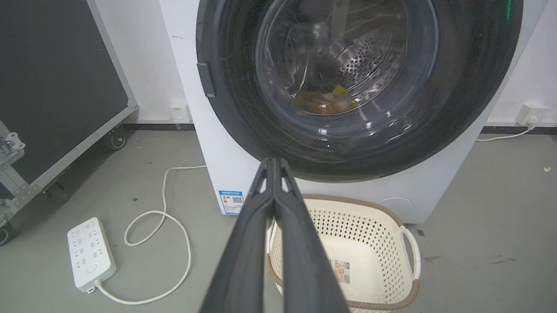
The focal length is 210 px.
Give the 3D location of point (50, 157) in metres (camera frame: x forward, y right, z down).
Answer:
(0.693, -0.785, 0.003)

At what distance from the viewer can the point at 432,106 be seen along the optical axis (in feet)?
1.195

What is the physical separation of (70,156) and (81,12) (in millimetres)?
559

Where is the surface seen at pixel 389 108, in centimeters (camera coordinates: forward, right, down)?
(42.6, 22.4, -9.7)

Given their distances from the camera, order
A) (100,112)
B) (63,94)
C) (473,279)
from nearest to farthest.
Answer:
(473,279), (63,94), (100,112)

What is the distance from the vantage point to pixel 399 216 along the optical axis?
0.604 metres

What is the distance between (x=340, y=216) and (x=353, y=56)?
1.314ft

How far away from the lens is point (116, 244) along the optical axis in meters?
0.649

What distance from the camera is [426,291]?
1.681 ft

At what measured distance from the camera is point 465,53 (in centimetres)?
31.1

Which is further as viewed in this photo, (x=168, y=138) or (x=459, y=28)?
(x=168, y=138)

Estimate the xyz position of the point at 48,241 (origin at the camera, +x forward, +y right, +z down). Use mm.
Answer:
(665, -766, 285)

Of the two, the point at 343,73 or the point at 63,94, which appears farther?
the point at 63,94

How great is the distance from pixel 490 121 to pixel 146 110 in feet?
5.577

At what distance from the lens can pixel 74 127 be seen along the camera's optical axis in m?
0.777

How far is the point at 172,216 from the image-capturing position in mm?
715

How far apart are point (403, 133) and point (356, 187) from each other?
19.7cm

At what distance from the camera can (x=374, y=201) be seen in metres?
0.574

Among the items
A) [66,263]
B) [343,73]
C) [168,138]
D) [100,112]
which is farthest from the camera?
[168,138]

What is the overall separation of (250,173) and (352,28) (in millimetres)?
387

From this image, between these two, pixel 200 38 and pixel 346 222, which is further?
pixel 346 222

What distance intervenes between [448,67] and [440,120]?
90mm

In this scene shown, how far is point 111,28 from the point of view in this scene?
0.870 metres
